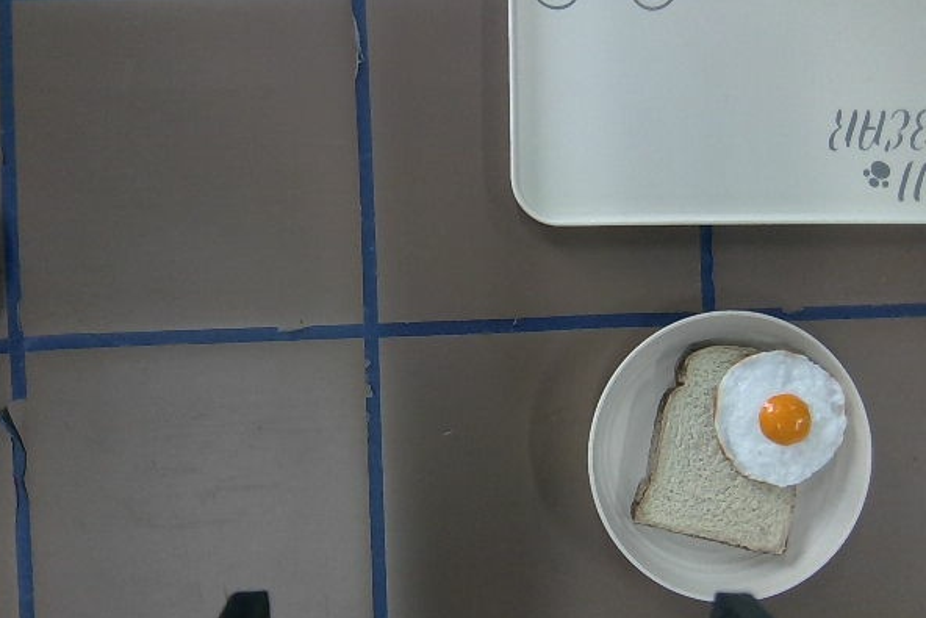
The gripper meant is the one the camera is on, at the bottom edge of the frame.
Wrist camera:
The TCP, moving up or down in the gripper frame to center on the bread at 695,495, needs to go 8 centimetres down.
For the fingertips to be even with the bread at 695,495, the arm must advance 33 centimetres.
